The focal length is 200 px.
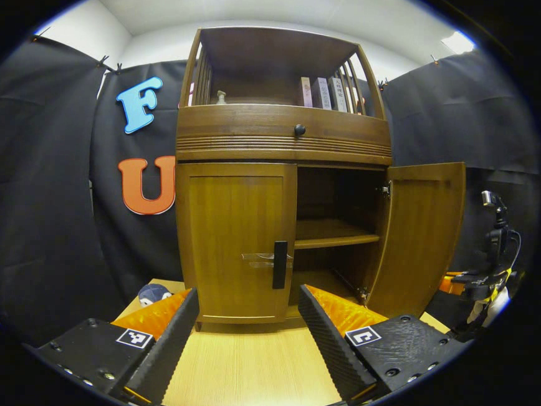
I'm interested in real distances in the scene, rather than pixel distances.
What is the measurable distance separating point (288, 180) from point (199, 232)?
0.24 meters

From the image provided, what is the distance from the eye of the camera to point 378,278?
0.48 metres

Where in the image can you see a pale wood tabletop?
(248, 368)

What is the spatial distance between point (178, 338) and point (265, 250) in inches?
14.68

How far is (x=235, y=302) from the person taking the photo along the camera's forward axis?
0.47 m

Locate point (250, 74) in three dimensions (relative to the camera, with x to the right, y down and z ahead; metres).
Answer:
(-0.072, -0.636, 0.700)

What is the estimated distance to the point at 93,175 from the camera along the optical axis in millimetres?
670

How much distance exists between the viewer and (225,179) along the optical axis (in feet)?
1.35

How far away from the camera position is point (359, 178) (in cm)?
61.4

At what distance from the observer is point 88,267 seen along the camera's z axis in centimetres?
56.6

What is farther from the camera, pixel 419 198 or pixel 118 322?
pixel 419 198

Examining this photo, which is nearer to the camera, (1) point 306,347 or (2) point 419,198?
(2) point 419,198

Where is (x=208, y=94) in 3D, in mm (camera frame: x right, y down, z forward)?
(-233, -486, 649)

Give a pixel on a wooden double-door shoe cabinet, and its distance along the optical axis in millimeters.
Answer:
(284, 163), 424 millimeters

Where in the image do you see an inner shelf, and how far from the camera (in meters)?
(335, 232), 0.548 meters

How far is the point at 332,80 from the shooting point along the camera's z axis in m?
0.61

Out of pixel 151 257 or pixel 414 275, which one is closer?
pixel 414 275

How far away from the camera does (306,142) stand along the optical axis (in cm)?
42.6

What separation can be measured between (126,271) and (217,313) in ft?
2.24

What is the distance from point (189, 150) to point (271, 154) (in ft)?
0.59
